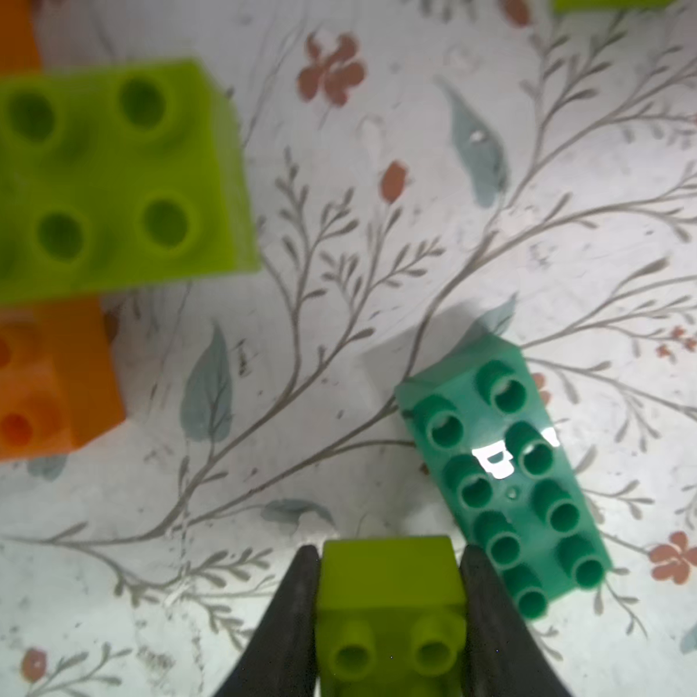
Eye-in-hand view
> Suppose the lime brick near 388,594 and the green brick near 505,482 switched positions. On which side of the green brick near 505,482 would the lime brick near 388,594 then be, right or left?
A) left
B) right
B
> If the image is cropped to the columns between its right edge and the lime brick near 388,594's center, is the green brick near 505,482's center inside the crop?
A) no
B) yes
B
